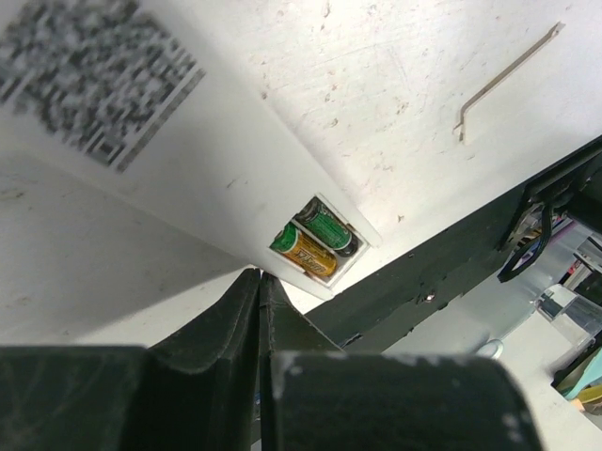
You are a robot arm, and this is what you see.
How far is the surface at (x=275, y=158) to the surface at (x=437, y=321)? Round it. 0.34 meters
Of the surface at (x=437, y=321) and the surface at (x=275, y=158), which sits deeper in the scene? The surface at (x=437, y=321)
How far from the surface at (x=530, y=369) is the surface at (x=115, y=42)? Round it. 2.80 meters
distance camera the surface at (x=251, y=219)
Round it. 0.11 meters
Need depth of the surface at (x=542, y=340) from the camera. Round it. 2.46 meters
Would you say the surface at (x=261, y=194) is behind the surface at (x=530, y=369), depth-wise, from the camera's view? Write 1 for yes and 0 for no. 0
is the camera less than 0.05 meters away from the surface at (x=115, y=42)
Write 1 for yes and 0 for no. 0
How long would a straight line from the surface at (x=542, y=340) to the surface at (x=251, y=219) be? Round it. 2.83 meters
